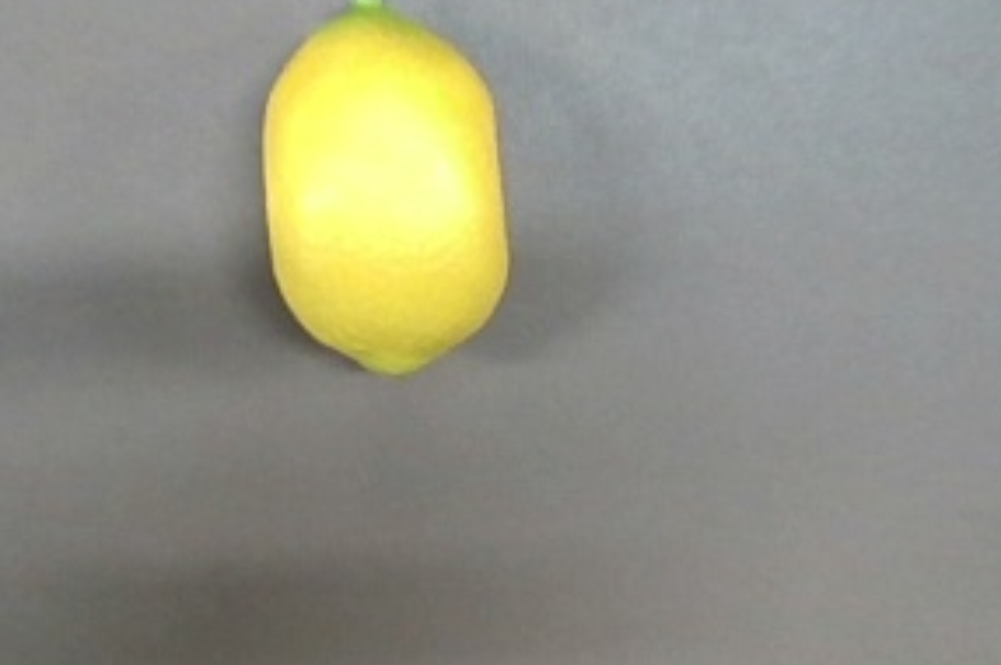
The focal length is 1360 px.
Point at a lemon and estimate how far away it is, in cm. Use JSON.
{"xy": [379, 145], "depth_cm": 30.9}
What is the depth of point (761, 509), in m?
0.385
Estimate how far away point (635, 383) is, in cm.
37.8
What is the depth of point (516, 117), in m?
0.365
